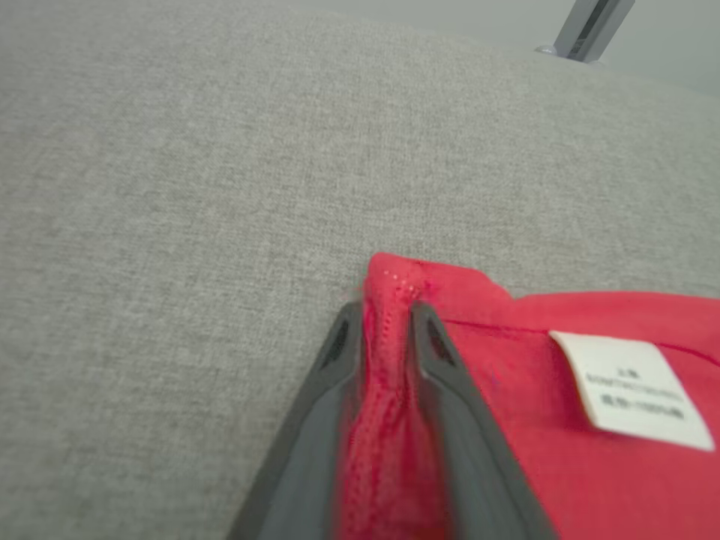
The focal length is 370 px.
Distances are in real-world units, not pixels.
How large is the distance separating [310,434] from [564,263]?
96mm

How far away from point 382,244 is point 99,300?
2.96 inches

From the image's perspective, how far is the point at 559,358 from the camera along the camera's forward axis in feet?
0.305

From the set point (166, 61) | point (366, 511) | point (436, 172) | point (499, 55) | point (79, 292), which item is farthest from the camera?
point (499, 55)

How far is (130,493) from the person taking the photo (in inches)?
2.93

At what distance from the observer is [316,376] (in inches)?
3.01

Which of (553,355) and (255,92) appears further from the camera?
(255,92)

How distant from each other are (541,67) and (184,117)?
0.602 feet

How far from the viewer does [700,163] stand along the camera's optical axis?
160mm

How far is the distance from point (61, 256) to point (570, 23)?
60.5 centimetres

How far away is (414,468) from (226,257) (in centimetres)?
7.3

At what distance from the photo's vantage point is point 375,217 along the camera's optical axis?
11.9 centimetres

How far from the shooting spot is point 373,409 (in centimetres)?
8.4

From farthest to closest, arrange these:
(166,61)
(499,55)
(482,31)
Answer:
(482,31), (499,55), (166,61)

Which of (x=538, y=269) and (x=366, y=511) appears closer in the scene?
(x=366, y=511)

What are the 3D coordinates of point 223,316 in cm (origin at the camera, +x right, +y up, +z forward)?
(-3.4, -1.2, 9.6)

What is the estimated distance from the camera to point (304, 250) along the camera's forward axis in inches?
4.31

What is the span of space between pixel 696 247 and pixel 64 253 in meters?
0.207

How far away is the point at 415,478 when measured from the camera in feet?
0.252

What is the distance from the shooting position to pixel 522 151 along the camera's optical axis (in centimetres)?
14.6

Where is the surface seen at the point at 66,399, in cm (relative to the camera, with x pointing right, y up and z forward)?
(-6.4, -2.8, 8.3)

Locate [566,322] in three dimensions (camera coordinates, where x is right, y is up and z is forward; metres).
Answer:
(0.059, -0.015, 0.100)

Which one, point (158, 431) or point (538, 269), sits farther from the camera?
point (538, 269)
